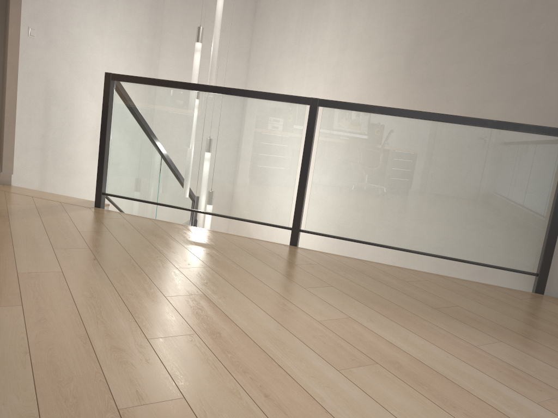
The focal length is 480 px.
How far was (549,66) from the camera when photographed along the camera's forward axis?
3.06 meters

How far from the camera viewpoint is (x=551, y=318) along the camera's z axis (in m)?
2.52

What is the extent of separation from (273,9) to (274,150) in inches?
137

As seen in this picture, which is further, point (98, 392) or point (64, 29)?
point (64, 29)

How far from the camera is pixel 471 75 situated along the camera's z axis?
3552 mm

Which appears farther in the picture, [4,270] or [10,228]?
[10,228]

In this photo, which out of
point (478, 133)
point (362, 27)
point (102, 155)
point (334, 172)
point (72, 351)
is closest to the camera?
point (72, 351)

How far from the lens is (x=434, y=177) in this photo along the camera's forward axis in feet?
10.0

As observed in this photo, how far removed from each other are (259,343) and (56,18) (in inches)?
148

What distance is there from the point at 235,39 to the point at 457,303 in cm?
501

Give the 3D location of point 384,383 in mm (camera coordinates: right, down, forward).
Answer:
(344, 572, 1578)

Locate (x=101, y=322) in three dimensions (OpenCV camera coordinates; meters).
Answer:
(-0.64, 0.41, 1.74)

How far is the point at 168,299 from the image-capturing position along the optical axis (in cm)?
204

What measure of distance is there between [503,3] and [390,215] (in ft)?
5.56

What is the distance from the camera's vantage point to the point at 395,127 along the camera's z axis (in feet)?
10.1

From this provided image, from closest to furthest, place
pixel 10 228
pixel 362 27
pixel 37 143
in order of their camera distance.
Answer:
pixel 10 228 < pixel 37 143 < pixel 362 27

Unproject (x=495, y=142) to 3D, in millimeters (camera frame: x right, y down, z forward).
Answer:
(1314, -403, 2939)

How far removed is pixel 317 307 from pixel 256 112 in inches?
62.4

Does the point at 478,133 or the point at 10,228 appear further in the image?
the point at 478,133

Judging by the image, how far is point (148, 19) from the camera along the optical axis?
221 inches

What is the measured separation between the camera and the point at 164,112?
3.45 m

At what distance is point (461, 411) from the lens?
148 cm

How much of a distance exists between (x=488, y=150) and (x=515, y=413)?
6.03ft
